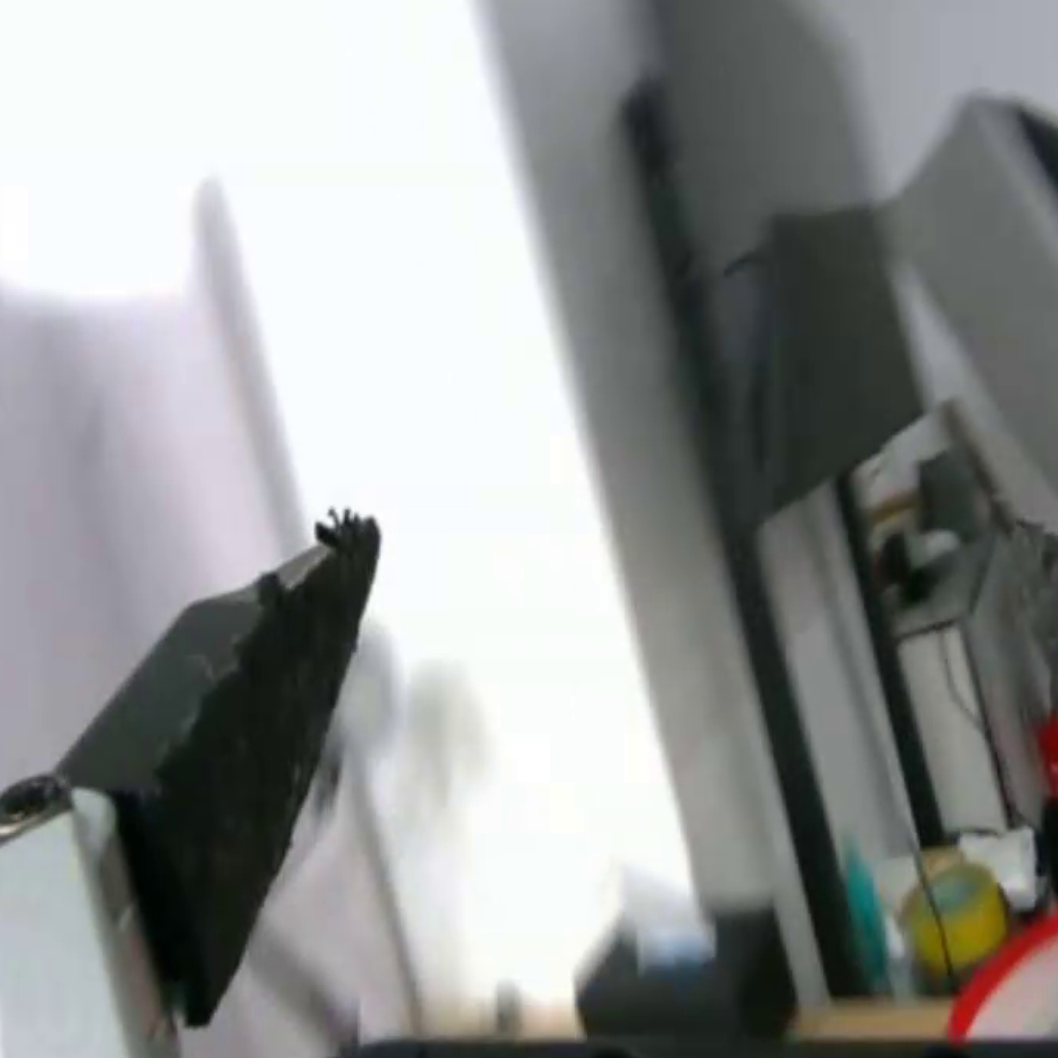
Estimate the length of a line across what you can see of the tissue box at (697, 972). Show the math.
Actual size ≈ 22.2 cm
Edges: (588, 972), (790, 972)
Apparent size = 790 - 588 = 202 px
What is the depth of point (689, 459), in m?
1.016
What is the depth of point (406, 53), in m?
0.884
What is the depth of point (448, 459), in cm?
95.0
